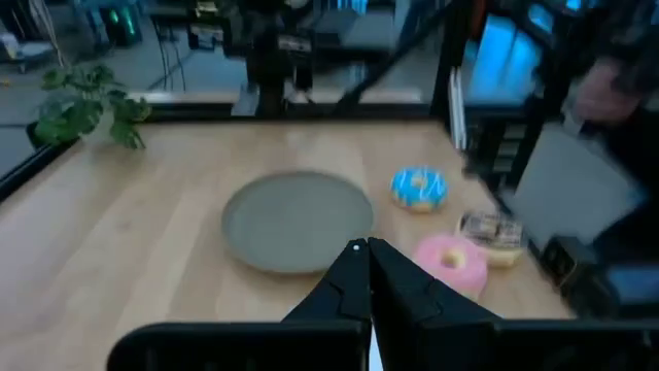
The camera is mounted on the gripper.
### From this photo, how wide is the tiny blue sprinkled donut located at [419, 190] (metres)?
The tiny blue sprinkled donut located at [419, 190]: about 0.082 metres.

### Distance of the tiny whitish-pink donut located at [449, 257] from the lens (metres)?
Depth: 0.385 metres.

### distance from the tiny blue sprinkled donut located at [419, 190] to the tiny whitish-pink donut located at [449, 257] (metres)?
It comes to 0.121 metres.

